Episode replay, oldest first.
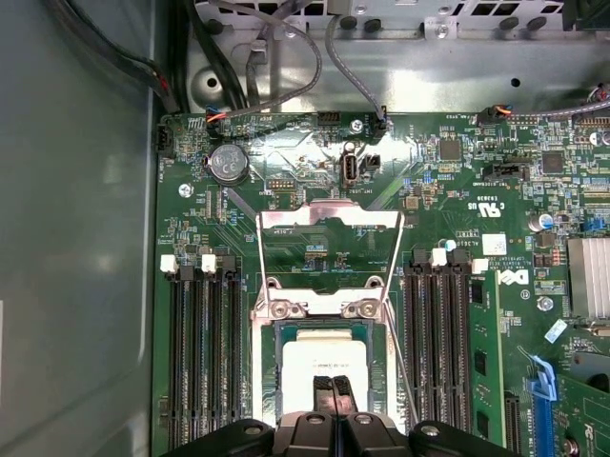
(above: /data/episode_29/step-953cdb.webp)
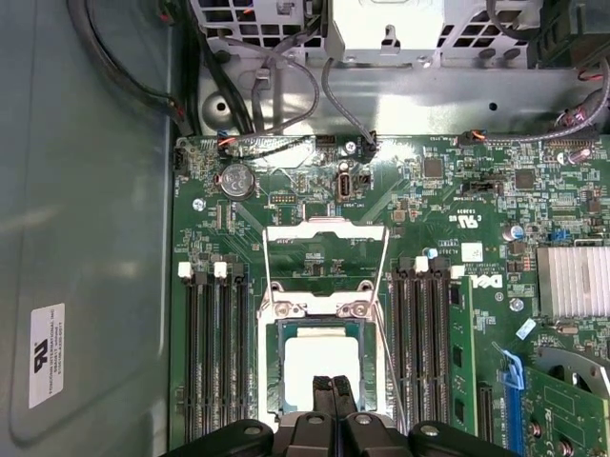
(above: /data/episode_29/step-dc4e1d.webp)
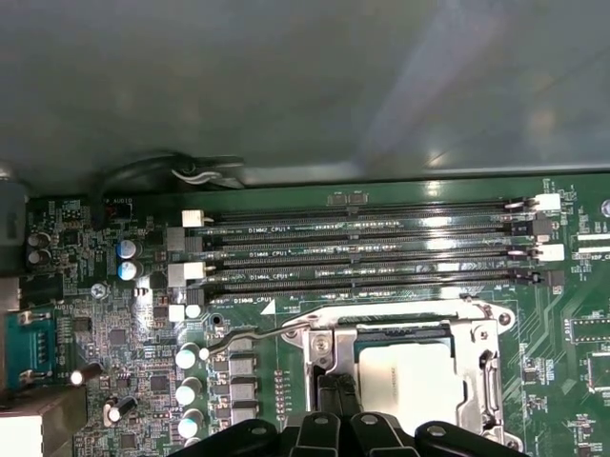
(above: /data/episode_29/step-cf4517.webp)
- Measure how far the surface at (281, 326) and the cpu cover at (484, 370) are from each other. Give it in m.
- Approximately 0.088 m.
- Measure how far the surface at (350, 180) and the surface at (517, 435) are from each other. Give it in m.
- Approximately 0.135 m.
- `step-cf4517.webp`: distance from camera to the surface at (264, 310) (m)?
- Close to 0.164 m.
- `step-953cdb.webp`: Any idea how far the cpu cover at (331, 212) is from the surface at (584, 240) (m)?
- Approximately 0.144 m.
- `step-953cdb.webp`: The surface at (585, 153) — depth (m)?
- Roughly 0.211 m from the viewpoint.
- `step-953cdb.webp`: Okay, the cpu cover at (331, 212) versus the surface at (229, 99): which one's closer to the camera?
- The cpu cover at (331, 212) is in front.
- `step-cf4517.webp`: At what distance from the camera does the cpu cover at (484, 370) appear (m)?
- It's roughly 0.159 m from the lens.
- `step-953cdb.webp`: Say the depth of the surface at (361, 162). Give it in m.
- Its depth is about 0.205 m.
